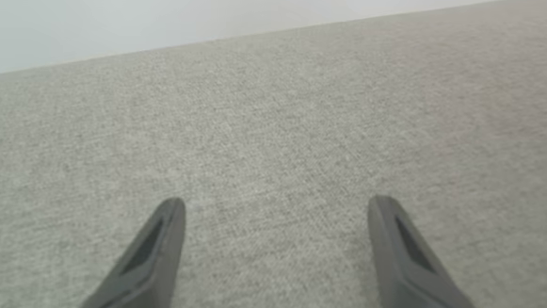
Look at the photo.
The distance between the lens and the spot at (176, 24) is 43.6 centimetres.
Of the spot at (252, 180) and the spot at (417, 110), the camera is farther from the spot at (417, 110).
From the lens, the spot at (247, 54) is about 28.4 centimetres away.
The z-distance from the camera to the spot at (523, 295) is 11.8 centimetres.
